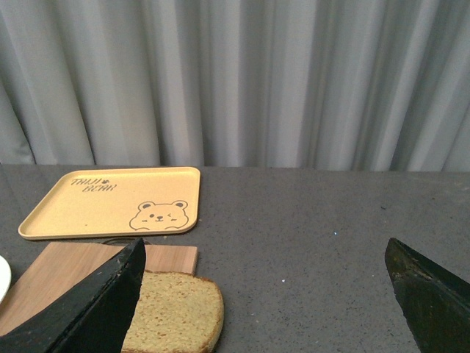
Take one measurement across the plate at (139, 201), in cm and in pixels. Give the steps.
Actual size: about 31.3 cm
Opposite edges: (36, 205), (197, 199)
Apparent size = sqrt((197 - 36)^2 + (205 - 199)^2) = 161 px
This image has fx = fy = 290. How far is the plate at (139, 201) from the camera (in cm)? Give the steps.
Distance = focal length * actual size / apparent size = 290 * 31.3 / 161 = 56.4 cm
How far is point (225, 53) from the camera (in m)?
0.620
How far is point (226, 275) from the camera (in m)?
0.429
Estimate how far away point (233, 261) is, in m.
0.453
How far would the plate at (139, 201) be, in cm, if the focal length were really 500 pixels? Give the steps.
Distance = focal length * actual size / apparent size = 500 * 31.3 / 161 = 97.2 cm
